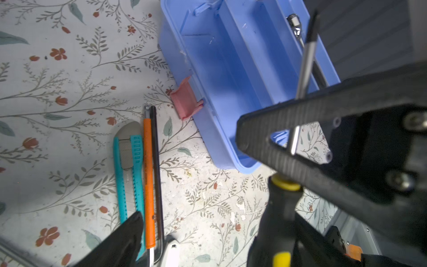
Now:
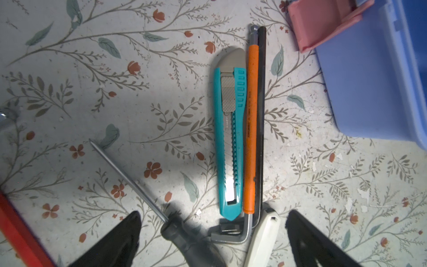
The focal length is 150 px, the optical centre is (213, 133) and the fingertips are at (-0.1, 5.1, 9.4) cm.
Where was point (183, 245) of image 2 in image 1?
out of view
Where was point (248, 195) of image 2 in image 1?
[149, 232]
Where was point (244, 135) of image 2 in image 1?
[142, 183]
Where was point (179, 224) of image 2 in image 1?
out of view
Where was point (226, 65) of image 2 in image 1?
[123, 134]
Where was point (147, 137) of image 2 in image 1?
[42, 204]
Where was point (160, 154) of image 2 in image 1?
[58, 218]
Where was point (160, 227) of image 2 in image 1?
out of view
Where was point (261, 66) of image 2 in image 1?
[153, 132]
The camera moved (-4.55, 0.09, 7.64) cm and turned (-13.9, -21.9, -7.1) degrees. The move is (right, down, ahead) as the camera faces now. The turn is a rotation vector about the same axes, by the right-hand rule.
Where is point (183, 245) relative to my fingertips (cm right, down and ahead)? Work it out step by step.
Same point in image 1: out of view, so can't triangulate
Depth by eye ≈ 13.5 cm
Right of the camera ≈ -2.7 cm
Down from the camera ≈ 9.4 cm
Offset = (right, down, depth) - fingertips = (-2.7, 9.4, 13.5) - (-0.1, 5.1, 9.4) = (-2.6, 4.3, 4.1) cm
Between the fingers? no
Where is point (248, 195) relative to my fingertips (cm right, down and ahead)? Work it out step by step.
Same point in image 1: (149, 232)
Lens distortion: small
Without the rotation = (149, 232) rotated by (13.9, 21.9, 7.1) degrees = (206, 177)
Shift in x = 206 - 248 = -42 px
Pixels from centre = 206 - 213 = -7 px
Depth = (focal length * move right - pixels from centre * move ahead) / shift = (150 * (-4.55) - (-7) * 7.64) / (-42) = (-682.5 - (-53.48)) / (-42) = -629.02 / (-42) = 15.0 cm
Right of the camera ≈ 3.5 cm
Down from the camera ≈ 5.8 cm
Offset = (right, down, depth) - fingertips = (3.5, 5.8, 15.0) - (-0.1, 5.1, 9.4) = (3.6, 0.7, 5.6) cm
Between the fingers? no
